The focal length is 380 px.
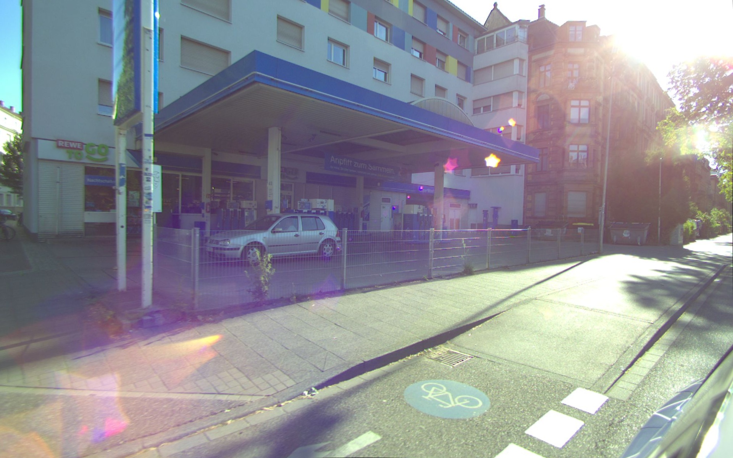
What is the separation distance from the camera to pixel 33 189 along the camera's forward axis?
47.6 ft

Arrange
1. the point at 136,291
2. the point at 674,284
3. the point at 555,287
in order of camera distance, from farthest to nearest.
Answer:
1. the point at 674,284
2. the point at 555,287
3. the point at 136,291

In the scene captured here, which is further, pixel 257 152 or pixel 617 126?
pixel 617 126

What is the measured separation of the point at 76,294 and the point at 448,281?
255 inches

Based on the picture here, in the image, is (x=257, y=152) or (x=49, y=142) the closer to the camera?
(x=49, y=142)

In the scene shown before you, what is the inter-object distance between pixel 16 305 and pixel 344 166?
11.6 meters

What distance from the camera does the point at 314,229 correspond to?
11487 mm

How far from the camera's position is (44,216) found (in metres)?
14.8

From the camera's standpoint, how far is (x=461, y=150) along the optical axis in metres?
17.8

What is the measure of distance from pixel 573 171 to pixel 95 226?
31846 millimetres

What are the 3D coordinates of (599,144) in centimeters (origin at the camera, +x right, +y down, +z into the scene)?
(2048, -667, 3255)

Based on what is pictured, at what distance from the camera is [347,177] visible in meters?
25.2

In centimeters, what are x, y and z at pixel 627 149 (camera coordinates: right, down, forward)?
(2437, -658, 3469)

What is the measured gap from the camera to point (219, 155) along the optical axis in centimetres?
1926

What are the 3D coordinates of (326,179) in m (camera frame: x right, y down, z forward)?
(-2.20, -2.77, 24.06)

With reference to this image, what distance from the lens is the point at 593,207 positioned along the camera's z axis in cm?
3035

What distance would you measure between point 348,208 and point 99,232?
46.1 ft

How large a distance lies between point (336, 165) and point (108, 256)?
830 centimetres

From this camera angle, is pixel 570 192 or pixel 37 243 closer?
pixel 37 243

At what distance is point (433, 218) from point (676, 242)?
18372 mm

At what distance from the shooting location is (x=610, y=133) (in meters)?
35.2

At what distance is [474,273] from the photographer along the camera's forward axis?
8.94 m

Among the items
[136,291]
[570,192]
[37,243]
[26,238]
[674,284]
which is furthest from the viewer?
[570,192]
